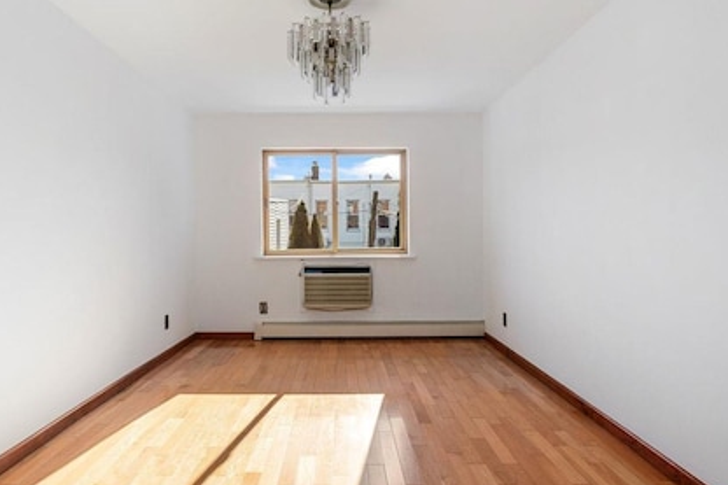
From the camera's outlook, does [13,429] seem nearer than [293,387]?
Yes

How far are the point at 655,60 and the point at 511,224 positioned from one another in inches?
87.3

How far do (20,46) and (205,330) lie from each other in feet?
11.2

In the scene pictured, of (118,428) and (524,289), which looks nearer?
(118,428)

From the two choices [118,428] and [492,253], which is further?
[492,253]

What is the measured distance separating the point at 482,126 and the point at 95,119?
3.66 m

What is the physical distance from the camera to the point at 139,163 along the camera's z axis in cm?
390

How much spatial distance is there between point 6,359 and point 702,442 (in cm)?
299

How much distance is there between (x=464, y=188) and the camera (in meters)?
5.39

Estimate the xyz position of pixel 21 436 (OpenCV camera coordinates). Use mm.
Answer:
(-1650, 933, 2443)

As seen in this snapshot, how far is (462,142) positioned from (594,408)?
10.2 ft

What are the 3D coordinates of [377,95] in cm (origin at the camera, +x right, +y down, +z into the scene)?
(11, -130, 456)

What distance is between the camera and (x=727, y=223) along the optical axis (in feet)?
6.48

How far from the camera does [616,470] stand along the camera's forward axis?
2.38 meters

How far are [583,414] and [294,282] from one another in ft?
9.94

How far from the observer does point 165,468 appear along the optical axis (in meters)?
2.35

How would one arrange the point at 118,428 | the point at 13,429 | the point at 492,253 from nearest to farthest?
the point at 13,429 → the point at 118,428 → the point at 492,253

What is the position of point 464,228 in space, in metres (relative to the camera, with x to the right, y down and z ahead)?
(1.03, -0.15, 5.40)

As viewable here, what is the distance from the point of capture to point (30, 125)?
2511 mm

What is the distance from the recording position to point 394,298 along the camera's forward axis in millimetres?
5361

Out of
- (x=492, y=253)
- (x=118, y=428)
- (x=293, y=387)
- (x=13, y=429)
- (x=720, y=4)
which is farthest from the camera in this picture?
(x=492, y=253)

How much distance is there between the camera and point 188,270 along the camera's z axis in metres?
5.04

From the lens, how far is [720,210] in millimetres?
2012
